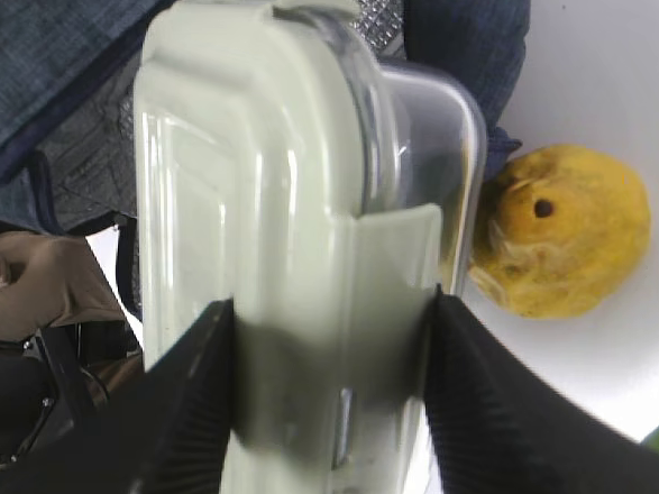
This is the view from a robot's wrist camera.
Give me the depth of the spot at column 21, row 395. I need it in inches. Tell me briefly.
In camera coordinates, the spot at column 21, row 395 has a depth of 21.6in.

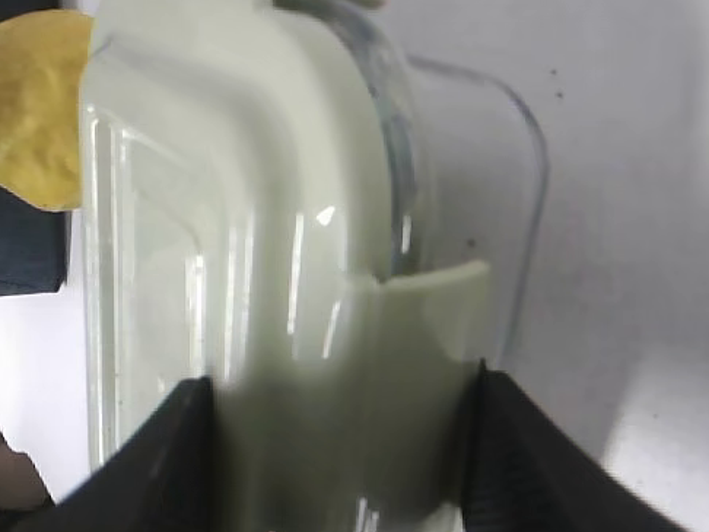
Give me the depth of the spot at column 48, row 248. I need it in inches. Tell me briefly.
In camera coordinates, the spot at column 48, row 248 has a depth of 14.6in.

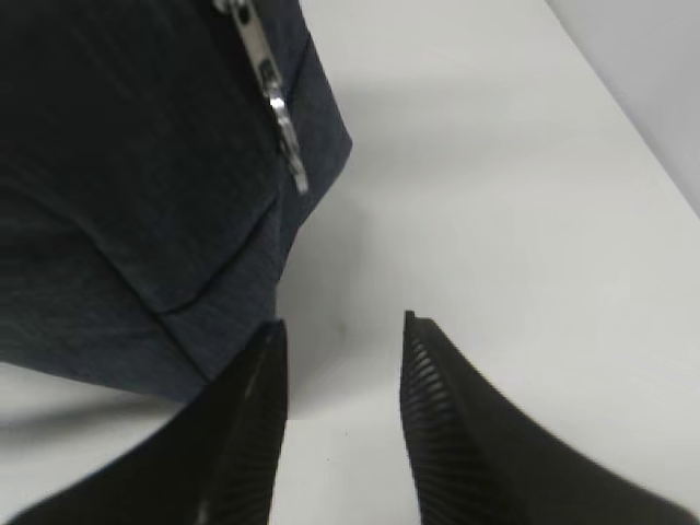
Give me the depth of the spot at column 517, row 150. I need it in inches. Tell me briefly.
In camera coordinates, the spot at column 517, row 150 has a depth of 13.9in.

